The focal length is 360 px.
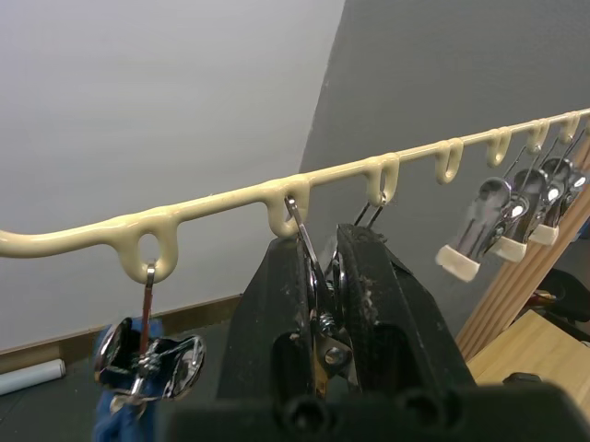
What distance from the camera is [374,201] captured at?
0.467 feet

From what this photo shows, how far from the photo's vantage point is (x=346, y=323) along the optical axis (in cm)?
8.1

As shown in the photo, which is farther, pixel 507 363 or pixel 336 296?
pixel 507 363

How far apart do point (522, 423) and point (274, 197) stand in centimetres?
7.6

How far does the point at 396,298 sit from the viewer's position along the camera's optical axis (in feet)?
0.225

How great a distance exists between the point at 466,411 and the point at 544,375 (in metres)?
0.482

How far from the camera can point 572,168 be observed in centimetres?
18.8

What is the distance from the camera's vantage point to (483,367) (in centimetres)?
39.9

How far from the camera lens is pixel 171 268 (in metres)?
0.103

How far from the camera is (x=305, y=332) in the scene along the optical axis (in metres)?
0.064

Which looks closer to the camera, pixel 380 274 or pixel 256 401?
pixel 256 401

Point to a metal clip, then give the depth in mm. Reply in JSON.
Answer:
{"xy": [317, 317], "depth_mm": 87}

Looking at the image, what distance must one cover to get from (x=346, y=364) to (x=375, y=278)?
2.2cm

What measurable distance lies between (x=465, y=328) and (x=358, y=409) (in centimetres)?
52.5

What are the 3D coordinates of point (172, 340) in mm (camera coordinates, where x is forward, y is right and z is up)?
(119, -42, -41)

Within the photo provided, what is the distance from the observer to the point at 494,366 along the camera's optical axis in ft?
1.332

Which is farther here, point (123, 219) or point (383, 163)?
point (383, 163)

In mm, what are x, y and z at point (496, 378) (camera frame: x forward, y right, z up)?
(391, 214, -176)
